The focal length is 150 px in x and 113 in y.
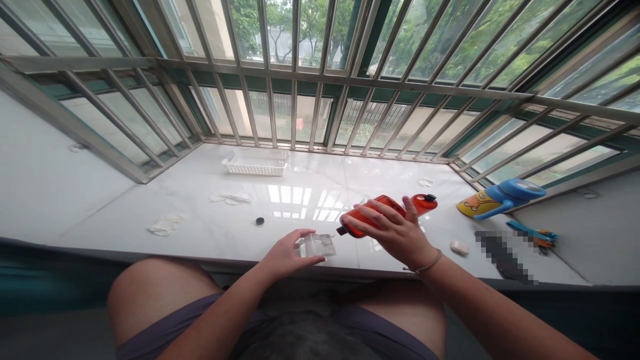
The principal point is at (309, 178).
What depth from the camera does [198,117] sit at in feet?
2.608

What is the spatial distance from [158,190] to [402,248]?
0.797 metres

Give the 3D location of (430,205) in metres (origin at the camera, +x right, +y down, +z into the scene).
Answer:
(0.371, 0.111, 0.475)

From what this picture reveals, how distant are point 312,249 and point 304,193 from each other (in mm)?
966

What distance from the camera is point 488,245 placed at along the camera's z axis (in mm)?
518

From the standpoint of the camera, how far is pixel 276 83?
605mm

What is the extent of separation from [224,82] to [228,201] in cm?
61.5

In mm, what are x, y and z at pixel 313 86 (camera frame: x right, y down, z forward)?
(15, -486, 619)

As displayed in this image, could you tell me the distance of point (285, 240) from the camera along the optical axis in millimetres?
366

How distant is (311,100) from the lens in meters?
4.436

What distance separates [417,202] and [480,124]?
27.70 inches

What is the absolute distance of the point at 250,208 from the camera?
54.9 cm

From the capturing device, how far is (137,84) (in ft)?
1.719

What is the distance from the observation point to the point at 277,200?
142.3cm

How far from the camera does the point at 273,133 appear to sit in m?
0.771

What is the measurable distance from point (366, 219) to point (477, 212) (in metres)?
0.570

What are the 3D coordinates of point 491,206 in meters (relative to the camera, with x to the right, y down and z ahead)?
(0.615, 0.125, 0.521)
